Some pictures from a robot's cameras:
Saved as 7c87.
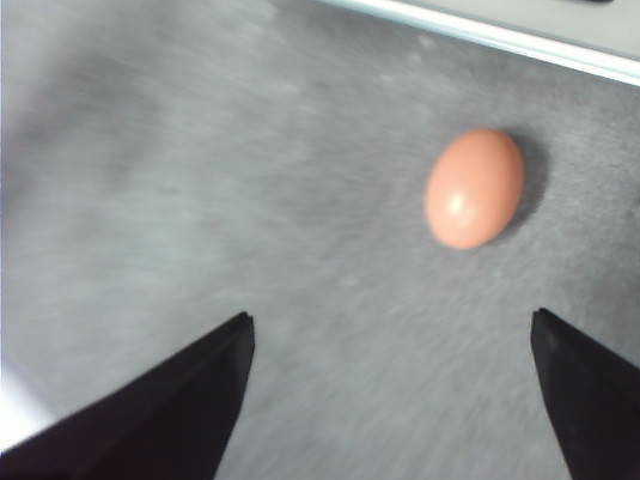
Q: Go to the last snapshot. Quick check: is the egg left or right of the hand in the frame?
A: Right.
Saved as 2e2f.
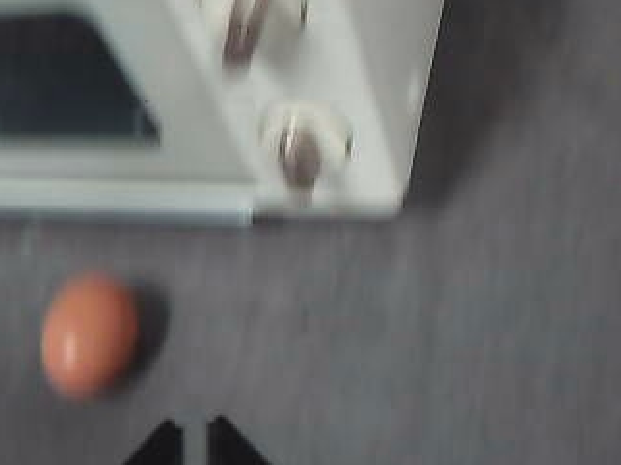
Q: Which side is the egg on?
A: Left.
